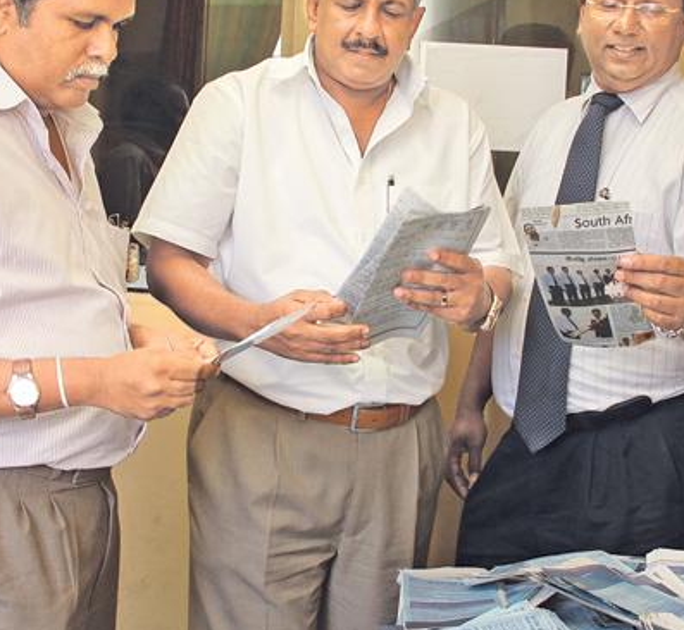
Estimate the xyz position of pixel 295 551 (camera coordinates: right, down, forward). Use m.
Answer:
(-0.08, 0.41, 2.22)

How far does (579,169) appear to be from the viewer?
2351 millimetres

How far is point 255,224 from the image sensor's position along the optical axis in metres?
2.21

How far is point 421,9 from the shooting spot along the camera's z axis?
230 centimetres

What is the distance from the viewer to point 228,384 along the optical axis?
7.42 ft

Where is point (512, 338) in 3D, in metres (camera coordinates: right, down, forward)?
(0.32, 0.04, 2.42)

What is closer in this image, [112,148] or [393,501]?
[393,501]

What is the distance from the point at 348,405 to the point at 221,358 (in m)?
0.42

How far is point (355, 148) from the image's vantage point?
2252 millimetres

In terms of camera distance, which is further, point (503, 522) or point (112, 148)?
point (112, 148)

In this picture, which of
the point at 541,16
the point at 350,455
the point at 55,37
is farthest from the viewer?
the point at 541,16

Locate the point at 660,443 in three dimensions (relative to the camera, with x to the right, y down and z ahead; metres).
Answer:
(0.55, 0.22, 2.24)

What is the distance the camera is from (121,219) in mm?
3592

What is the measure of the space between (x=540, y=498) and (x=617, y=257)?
0.65 m

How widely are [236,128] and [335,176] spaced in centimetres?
19

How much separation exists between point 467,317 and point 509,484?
1.39 ft

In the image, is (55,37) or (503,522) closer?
(55,37)

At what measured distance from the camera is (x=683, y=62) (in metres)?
3.11

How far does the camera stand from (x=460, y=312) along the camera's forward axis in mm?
2093

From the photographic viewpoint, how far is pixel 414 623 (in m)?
1.89

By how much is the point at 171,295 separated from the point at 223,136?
0.29m

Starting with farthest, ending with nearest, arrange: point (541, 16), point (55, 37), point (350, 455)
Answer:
point (541, 16)
point (350, 455)
point (55, 37)

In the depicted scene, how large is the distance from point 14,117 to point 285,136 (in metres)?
0.59
